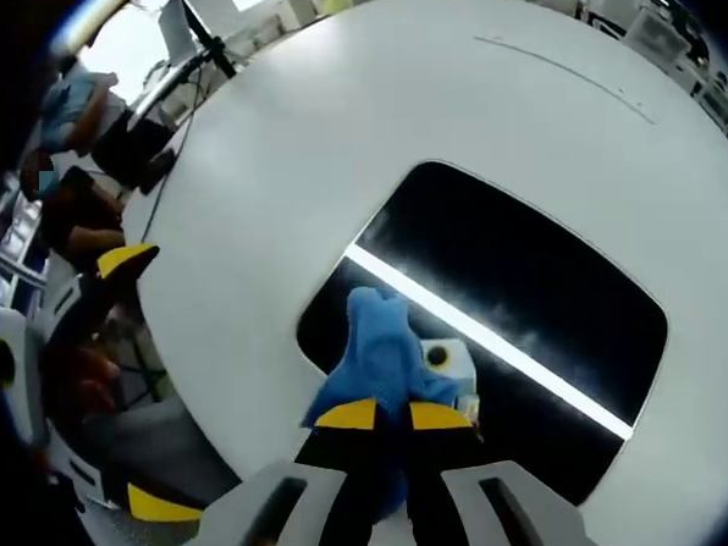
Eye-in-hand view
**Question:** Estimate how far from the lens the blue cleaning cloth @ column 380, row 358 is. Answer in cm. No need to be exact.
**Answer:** Its depth is about 11 centimetres.

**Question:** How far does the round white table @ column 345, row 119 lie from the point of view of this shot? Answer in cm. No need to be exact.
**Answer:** 22 centimetres or so.

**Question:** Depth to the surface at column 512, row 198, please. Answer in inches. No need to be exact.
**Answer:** 6 inches or so.

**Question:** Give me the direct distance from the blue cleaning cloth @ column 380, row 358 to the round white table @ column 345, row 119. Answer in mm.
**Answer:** Looks like 218 millimetres.

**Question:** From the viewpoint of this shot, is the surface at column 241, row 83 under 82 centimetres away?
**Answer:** yes

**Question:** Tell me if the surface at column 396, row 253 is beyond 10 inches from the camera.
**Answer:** no

